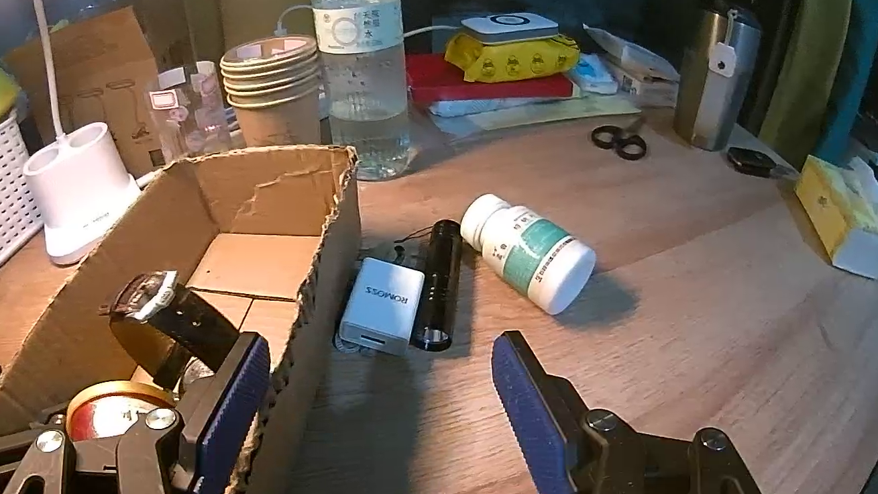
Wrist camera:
**What's the minimum gripper opening that fits around the white power bank at column 382, row 306 in inches? Reply in plain English.**
1.4 in, roughly.

**How far is it from the black flashlight at column 436, row 286 over to the green label at column 530, row 252 in inches? Reply in plain English.**
Around 2.1 in, point to point.

**What's the distance from my viewpoint to the white power bank at column 382, row 306 in inches? Reply in plain English.**
Depth: 8.0 in.

**depth check: the steel tumbler at column 715, row 83 vs the green label at column 530, row 252, which is farther
Reply in plain English.**
It's the steel tumbler.

